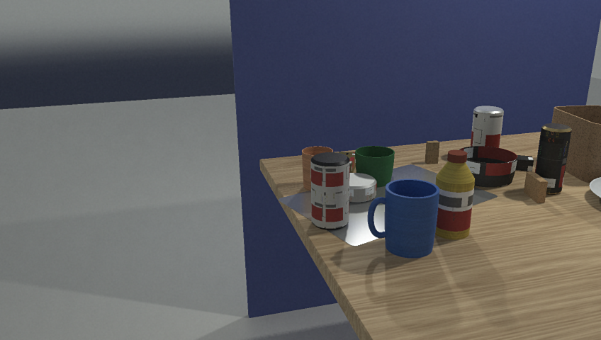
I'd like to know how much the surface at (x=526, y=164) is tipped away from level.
90°.
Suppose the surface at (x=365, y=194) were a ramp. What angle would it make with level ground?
90°.
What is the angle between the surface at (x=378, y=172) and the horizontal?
85°.
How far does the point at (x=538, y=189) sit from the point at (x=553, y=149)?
8.4 centimeters.
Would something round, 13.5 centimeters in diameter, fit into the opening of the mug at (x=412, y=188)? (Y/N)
N.
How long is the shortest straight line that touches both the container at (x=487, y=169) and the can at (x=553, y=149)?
3.8 centimeters.
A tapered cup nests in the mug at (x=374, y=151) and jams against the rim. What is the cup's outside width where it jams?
7.8 centimeters.
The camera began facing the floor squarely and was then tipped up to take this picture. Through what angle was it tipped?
70°.
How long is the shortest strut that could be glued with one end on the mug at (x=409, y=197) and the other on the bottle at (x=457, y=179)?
2.6 centimeters.
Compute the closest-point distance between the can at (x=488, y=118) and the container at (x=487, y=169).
5.0 centimeters.
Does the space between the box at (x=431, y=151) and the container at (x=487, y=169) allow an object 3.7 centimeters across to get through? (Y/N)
Y.
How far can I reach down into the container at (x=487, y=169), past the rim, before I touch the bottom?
4.7 centimeters.
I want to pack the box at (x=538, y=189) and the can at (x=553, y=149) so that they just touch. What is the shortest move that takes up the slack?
0.9 centimeters.
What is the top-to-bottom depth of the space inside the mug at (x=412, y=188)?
9.5 centimeters.
